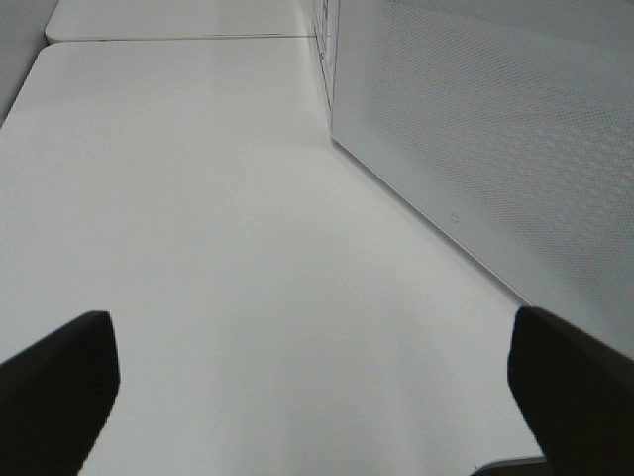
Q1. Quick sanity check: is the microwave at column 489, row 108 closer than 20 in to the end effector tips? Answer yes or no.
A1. Yes.

